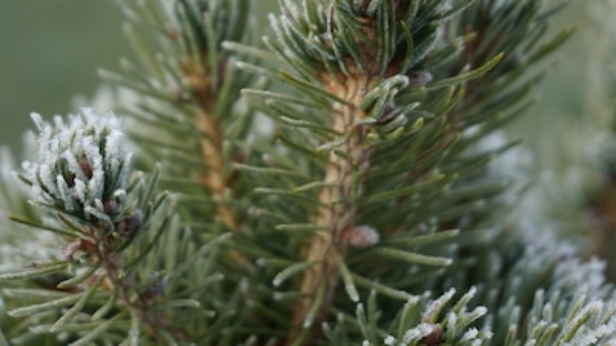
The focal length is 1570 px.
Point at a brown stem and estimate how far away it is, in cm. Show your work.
Pixel: (215, 165)
Endpoints: (203, 108), (229, 229)
Size in the image = sqrt((229 - 203)^2 + (229 - 108)^2) = 124 px
Physical size ≈ 2.4 cm
Depth = focal length * physical size / size in the image = 1570 * 2.4 / 124 = 30.4 cm
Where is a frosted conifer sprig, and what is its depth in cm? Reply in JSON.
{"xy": [191, 71], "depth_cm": 30.1}
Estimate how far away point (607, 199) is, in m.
0.36
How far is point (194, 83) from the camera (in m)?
0.30
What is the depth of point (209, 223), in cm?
29.7
